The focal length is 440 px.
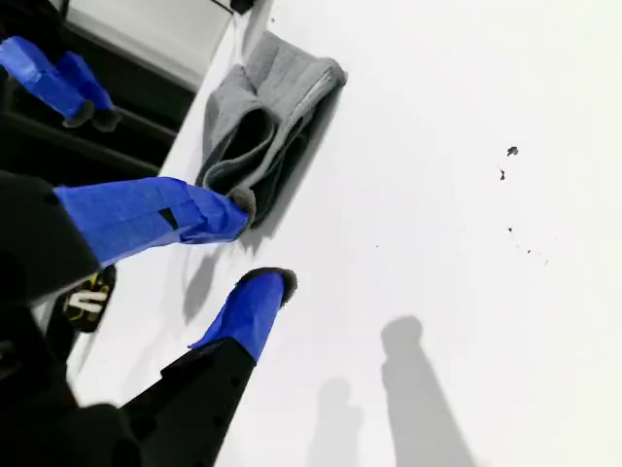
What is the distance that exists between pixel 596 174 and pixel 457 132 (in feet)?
0.207

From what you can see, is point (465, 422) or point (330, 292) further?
point (330, 292)

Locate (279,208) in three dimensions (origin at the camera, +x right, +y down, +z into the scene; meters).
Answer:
(-0.024, -0.016, 0.296)

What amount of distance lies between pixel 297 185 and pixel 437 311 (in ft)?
0.496

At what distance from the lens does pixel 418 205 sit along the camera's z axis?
0.612 ft

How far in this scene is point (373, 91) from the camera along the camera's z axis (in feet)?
0.811

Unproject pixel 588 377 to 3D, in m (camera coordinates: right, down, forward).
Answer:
(0.070, 0.037, 0.112)

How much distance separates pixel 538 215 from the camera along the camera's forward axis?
0.139 meters

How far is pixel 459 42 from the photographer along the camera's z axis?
0.662 ft

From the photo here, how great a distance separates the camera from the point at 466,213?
164 millimetres

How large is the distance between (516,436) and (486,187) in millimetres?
82

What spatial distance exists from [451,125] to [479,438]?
12.1cm

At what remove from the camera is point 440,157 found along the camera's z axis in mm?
186

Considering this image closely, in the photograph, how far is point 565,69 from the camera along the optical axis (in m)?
0.150

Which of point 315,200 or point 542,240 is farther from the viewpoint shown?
point 315,200

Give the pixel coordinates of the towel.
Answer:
[268,117]

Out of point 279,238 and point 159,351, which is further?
point 159,351

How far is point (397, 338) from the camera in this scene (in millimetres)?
170
